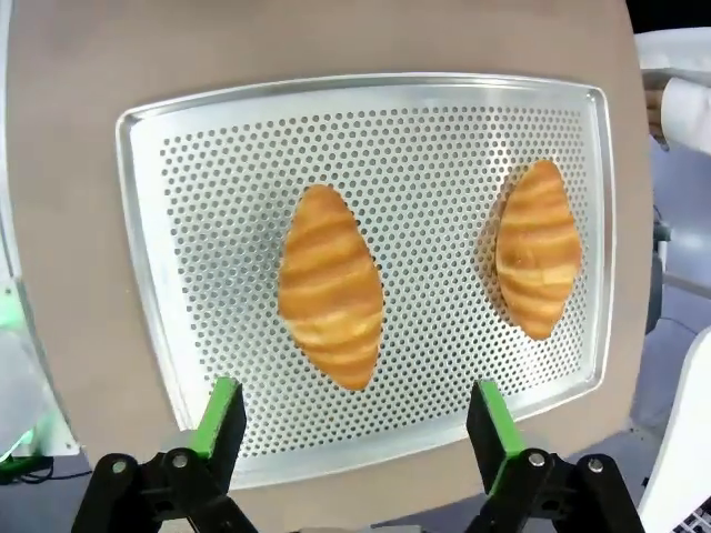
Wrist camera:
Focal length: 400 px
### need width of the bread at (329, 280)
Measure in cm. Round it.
roughly 6cm

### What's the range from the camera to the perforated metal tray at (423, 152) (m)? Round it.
roughly 0.29m

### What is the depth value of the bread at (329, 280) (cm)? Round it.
roughly 25cm

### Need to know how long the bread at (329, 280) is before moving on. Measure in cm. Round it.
roughly 13cm

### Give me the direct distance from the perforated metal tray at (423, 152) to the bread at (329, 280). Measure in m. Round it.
roughly 0.12m

